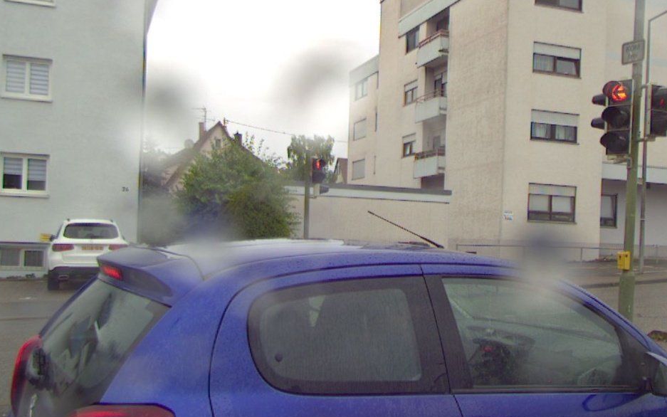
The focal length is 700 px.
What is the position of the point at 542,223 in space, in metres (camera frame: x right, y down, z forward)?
(8.90, 0.63, 30.00)

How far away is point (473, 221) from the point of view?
31.1m

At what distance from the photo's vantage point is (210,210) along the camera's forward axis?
17.8 meters

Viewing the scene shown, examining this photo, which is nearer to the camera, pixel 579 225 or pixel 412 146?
pixel 579 225

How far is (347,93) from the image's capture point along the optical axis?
5244cm

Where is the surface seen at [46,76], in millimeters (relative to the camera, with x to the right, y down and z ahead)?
(-8212, -3620, 20192)

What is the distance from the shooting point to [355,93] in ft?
167

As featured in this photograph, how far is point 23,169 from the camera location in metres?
19.9

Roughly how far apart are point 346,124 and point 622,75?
146 feet

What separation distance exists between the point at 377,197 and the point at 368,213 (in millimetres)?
516

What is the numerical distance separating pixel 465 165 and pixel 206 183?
17012 millimetres

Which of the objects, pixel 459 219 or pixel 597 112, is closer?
pixel 597 112

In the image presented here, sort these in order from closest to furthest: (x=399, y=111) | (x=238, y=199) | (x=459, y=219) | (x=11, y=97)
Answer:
(x=238, y=199)
(x=11, y=97)
(x=459, y=219)
(x=399, y=111)

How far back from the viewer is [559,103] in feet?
99.9

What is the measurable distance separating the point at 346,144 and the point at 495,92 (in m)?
23.2

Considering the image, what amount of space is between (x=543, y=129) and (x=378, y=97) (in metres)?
11.3

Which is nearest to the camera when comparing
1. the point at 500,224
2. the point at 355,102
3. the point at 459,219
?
the point at 500,224

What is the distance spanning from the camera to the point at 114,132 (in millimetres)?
20601

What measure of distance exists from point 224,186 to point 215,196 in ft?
1.84

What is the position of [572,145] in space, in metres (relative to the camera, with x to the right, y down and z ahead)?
(10.38, -2.62, 30.58)

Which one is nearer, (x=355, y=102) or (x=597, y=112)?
(x=597, y=112)

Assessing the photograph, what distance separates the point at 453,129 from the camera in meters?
33.2

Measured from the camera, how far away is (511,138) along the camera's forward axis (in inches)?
1165
